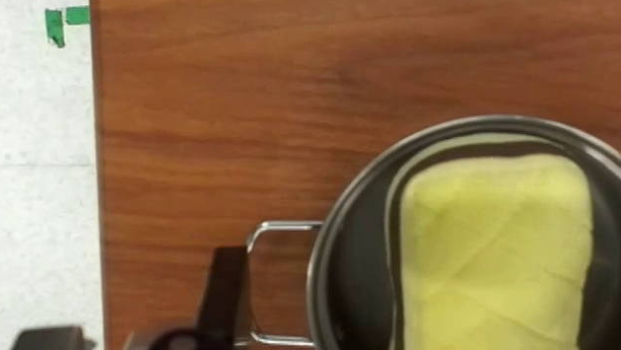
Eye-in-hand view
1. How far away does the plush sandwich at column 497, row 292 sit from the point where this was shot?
Roughly 16.5 cm from the viewpoint.
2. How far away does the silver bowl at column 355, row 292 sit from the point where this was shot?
Roughly 19.8 cm from the viewpoint.
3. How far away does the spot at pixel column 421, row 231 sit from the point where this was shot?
Roughly 16.8 cm from the viewpoint.
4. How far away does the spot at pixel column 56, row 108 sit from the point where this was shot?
Roughly 100.4 cm from the viewpoint.
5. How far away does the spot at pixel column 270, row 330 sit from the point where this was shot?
Roughly 23.5 cm from the viewpoint.
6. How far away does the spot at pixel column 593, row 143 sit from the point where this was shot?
Roughly 18.9 cm from the viewpoint.
